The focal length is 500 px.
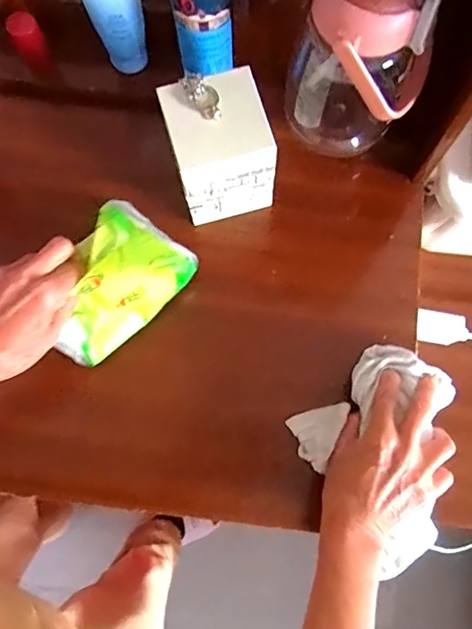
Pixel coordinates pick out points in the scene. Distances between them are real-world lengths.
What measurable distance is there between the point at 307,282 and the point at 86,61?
0.338 metres

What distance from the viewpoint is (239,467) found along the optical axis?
0.450 meters

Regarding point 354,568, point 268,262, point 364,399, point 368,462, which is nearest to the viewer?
point 354,568

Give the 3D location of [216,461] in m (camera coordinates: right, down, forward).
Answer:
(-0.017, 0.134, 0.453)

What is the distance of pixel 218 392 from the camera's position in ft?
1.536

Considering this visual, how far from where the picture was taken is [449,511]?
58.4 cm

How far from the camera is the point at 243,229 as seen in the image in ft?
1.649

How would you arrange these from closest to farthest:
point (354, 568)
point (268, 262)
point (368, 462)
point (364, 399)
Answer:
point (354, 568)
point (368, 462)
point (364, 399)
point (268, 262)

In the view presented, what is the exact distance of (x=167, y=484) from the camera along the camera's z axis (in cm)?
45.2

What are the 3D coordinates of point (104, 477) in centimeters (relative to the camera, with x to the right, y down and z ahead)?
(-11.8, 14.7, 45.4)

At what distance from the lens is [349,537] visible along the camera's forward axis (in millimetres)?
361

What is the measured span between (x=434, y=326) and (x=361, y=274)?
16.8 cm

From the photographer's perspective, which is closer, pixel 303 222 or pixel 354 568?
pixel 354 568

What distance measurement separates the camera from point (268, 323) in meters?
0.483

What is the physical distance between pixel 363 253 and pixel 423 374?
134 mm

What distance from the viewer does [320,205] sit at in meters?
0.510

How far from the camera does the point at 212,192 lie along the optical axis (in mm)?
441

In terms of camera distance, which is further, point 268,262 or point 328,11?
point 268,262

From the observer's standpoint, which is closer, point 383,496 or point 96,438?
point 383,496

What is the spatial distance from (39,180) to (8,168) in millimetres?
33

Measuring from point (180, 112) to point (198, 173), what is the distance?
52 millimetres

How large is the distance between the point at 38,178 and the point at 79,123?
70 mm

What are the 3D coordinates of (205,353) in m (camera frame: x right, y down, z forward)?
(-0.029, 0.037, 0.479)
